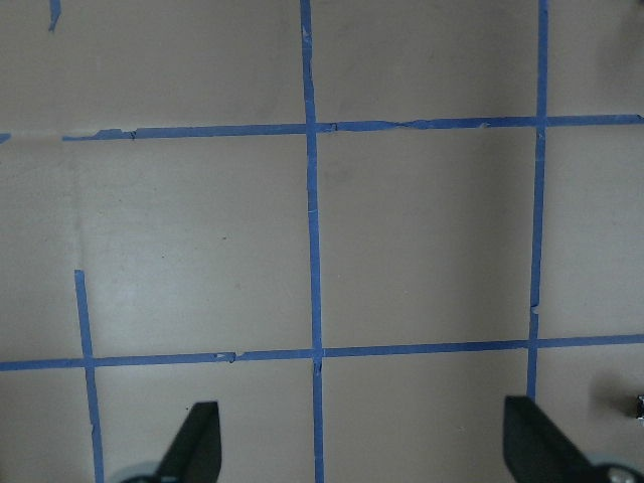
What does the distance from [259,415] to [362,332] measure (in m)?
0.148

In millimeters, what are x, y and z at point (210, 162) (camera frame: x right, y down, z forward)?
(-120, -78, 477)

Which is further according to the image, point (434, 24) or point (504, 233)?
point (504, 233)

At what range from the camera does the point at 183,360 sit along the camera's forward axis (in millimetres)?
506

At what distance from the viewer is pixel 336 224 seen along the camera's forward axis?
0.492 metres

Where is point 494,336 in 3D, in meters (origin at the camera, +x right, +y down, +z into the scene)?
(0.185, 0.109, 0.516)

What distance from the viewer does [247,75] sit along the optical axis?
1.531 ft

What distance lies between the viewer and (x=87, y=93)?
46.3cm

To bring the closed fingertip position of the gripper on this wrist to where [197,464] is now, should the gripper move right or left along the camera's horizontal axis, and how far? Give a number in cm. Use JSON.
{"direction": "left", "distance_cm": 4.5}

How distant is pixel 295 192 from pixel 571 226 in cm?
29.9

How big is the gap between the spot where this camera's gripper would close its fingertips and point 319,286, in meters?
0.341

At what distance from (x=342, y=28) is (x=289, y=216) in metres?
0.196

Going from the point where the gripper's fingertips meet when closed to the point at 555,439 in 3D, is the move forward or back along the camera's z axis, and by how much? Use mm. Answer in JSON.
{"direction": "back", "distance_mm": 41}

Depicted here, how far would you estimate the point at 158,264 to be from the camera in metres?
0.490

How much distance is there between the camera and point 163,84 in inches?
18.29

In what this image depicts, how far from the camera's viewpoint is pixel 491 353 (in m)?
0.518

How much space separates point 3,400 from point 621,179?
0.710 meters

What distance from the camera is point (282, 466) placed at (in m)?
0.528

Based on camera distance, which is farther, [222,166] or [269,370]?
[269,370]

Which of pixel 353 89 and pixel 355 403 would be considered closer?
pixel 353 89

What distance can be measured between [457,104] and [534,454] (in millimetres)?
413

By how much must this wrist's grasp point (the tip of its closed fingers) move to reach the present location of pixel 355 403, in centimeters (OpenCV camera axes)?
(2.0, 12.4, 36.1)

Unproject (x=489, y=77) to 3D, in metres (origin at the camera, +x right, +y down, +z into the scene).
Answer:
(0.166, -0.165, 0.476)

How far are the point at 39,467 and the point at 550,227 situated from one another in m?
0.623

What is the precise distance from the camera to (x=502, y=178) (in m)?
0.492
